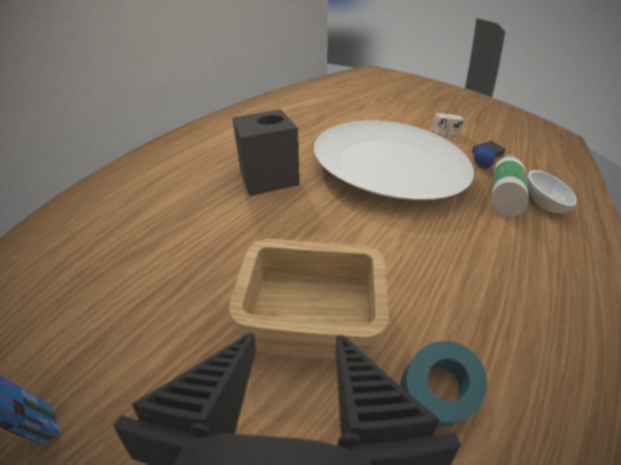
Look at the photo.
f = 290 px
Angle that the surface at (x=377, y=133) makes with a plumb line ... 61 deg
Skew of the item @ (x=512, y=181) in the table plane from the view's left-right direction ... 57 deg
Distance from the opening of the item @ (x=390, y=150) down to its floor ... 0.022 meters
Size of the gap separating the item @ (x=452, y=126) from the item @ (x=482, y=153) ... 0.095 meters
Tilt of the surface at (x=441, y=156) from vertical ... 63 deg
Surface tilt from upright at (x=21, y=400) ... 0 deg
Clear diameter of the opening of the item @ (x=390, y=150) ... 0.223 meters
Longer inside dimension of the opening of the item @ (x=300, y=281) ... 0.087 meters
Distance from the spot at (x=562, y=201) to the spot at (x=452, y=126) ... 0.242 meters
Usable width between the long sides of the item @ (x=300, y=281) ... 0.061 meters
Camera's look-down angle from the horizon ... 43 deg
